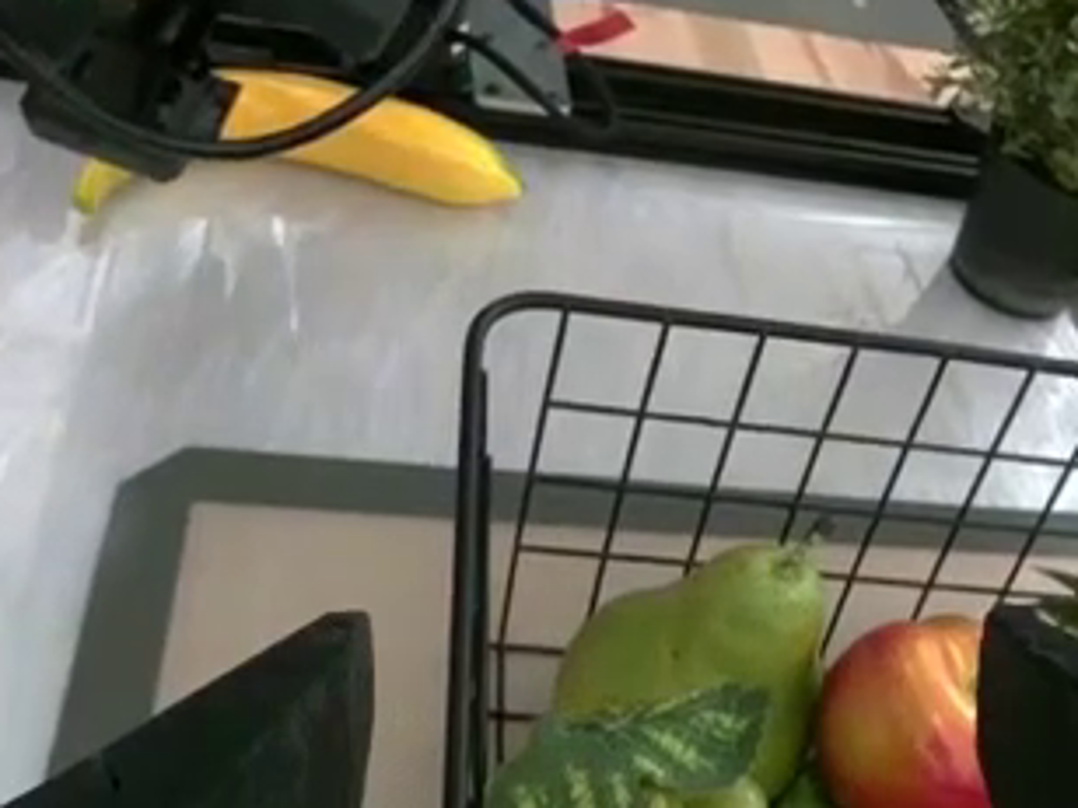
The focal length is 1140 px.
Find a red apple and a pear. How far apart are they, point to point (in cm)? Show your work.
Red apple: pixel (897, 715), depth ≈ 28.9 cm
Pear: pixel (726, 627), depth ≈ 30.0 cm
Difference across the image ≈ 4.7 cm
Depth difference = 30.0 − 28.9 = 1.1 cm
Total distance = √(difference across the image² + depth difference²) = √(4.7² + 1.1²) = 4.8 cm
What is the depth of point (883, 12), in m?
2.787
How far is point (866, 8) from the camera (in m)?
2.778
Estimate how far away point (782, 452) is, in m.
0.474
